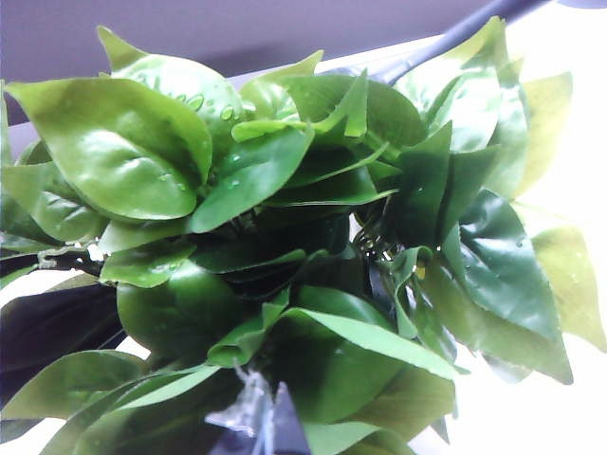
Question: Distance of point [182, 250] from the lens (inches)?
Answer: 6.9 inches

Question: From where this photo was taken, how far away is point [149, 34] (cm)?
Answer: 49.7 centimetres

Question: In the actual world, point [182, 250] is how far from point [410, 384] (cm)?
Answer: 10.0 centimetres

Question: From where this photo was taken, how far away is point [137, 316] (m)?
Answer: 0.166 metres

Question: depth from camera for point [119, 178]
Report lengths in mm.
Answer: 160 millimetres

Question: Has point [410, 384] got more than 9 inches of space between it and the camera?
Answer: No

